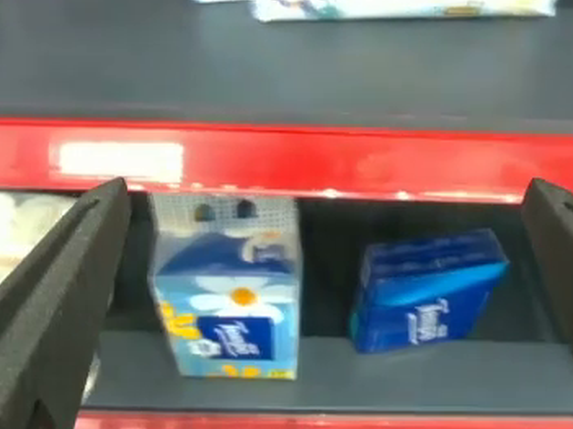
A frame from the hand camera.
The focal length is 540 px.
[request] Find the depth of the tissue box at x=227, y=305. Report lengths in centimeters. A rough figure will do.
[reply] 51
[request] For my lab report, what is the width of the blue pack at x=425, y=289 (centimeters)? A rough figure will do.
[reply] 15
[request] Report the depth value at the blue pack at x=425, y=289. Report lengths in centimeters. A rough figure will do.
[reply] 56
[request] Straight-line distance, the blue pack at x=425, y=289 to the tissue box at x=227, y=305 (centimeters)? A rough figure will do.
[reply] 20
